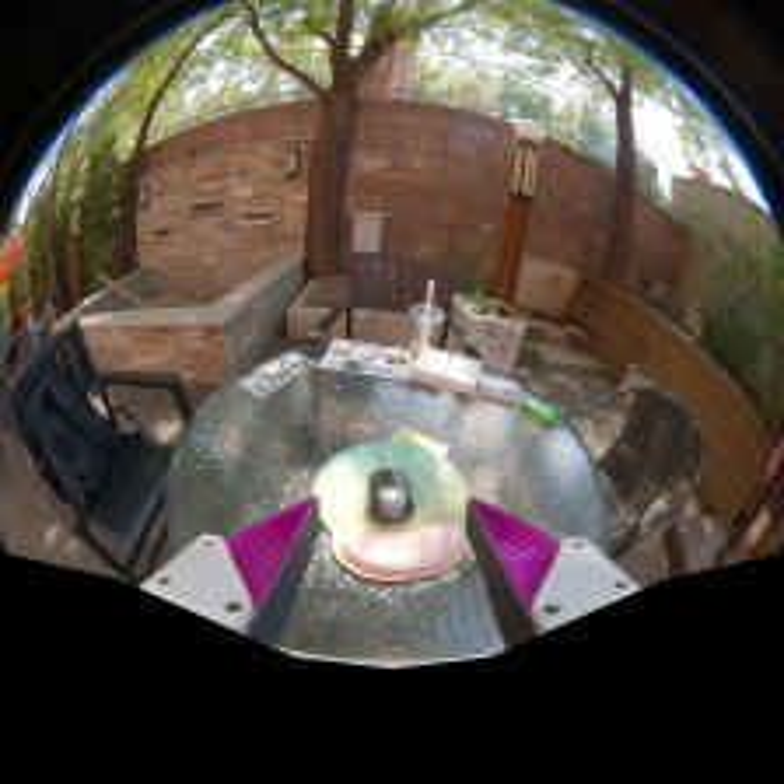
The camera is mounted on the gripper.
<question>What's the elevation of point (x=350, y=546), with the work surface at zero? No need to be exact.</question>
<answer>19 millimeters.</answer>
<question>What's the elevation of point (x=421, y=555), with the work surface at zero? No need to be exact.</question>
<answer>22 millimeters.</answer>
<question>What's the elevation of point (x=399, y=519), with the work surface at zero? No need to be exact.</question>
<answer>21 millimeters.</answer>
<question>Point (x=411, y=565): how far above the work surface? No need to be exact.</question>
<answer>19 millimeters.</answer>
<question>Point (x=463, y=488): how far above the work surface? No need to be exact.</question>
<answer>0 millimeters.</answer>
